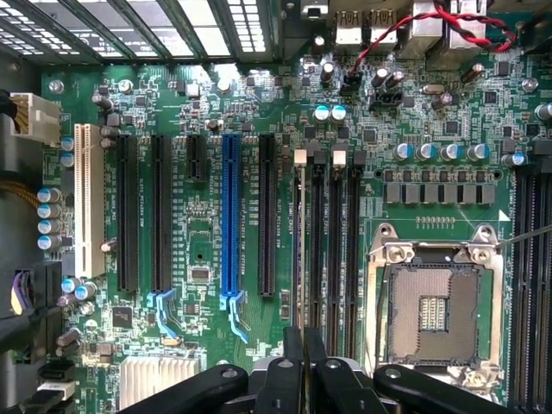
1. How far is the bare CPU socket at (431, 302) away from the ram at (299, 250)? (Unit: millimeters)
81
